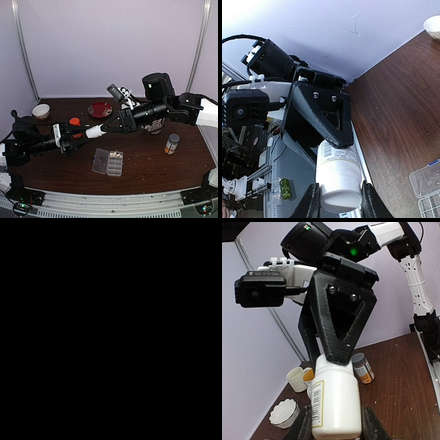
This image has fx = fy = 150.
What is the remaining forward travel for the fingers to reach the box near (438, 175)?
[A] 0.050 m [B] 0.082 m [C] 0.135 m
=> [C]
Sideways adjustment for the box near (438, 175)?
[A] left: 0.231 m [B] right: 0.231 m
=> [B]
